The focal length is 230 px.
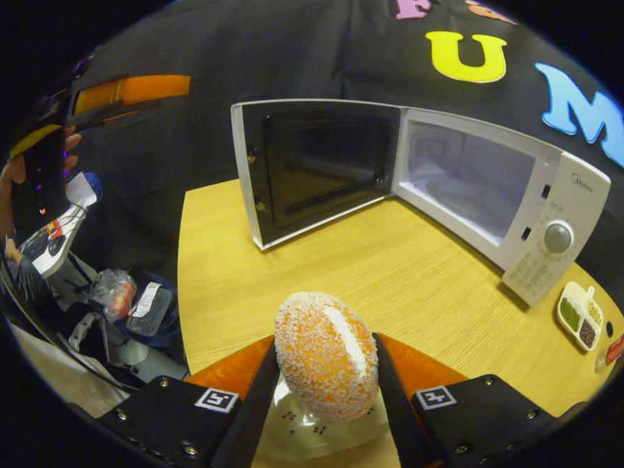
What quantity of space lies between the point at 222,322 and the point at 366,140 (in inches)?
15.66

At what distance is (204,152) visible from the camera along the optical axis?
103.8 cm

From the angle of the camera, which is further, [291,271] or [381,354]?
[291,271]

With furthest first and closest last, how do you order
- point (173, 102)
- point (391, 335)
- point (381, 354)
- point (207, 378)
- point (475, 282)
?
point (173, 102) → point (475, 282) → point (391, 335) → point (381, 354) → point (207, 378)

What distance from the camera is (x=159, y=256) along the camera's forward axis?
103.5cm

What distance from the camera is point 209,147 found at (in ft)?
3.409

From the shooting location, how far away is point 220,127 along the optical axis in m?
1.032

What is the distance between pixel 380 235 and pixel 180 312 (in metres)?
0.362

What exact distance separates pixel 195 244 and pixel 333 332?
1.185ft

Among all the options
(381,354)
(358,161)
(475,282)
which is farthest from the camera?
(358,161)

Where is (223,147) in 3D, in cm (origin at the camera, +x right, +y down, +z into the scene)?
(-49.0, -53.7, 108.7)

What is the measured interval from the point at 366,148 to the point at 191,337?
1.435 feet

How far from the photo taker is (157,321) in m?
0.571

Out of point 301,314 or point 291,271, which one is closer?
point 301,314

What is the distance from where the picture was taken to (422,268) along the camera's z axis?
32.3 centimetres

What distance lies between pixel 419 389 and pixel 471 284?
0.987ft

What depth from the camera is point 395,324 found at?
245 millimetres

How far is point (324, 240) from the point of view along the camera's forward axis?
0.386 m

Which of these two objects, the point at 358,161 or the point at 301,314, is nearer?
the point at 301,314

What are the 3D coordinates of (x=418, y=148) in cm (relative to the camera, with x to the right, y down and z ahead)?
(22.8, -21.5, 42.0)

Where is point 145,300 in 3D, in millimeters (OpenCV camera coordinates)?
(-581, 248, 592)

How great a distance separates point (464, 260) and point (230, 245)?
1.372ft

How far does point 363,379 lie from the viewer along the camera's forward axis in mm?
90
